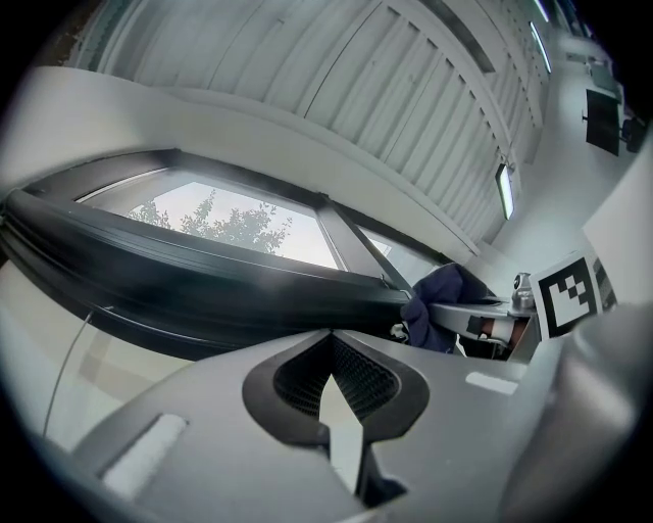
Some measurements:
Along the camera's viewing axis, the spot at (425,300) is 0.17 m out.
Of the spot at (268,141) and the spot at (412,203), the one with the larger depth is the spot at (412,203).
The estimated distance from the spot at (402,240) to the spot at (268,141) is 1.25 m.
